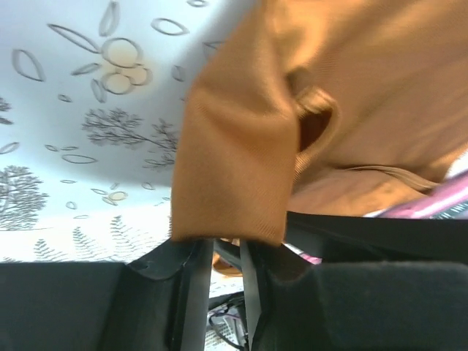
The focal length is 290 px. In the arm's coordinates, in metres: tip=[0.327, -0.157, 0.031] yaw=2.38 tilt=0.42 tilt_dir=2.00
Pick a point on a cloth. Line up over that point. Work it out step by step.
Cloth: pixel (320, 89)
Where the gripper would land: (216, 191)
Gap right in the image: about 0.046 m
Gap up in the image: about 0.058 m
Image right, in the arm's axes = (cos(yaw), sin(yaw)) = (cos(2.38), sin(2.38)) = (-0.724, 0.690)
Image up, in the arm's axes = (-sin(yaw), cos(yaw)) = (-0.690, -0.724)
Move = gap right * image right + gap up * image up = 0.046 * (-0.724, 0.690) + 0.058 * (-0.690, -0.724) = (-0.073, -0.010) m
New position = tip + move = (0.327, -0.157) + (-0.073, -0.010) = (0.254, -0.167) m
Distance to move = sqrt((-0.073)^2 + (-0.010)^2) = 0.074 m
Lined up to begin with (within 0.02 m)? 0.074 >= 0.02, so no
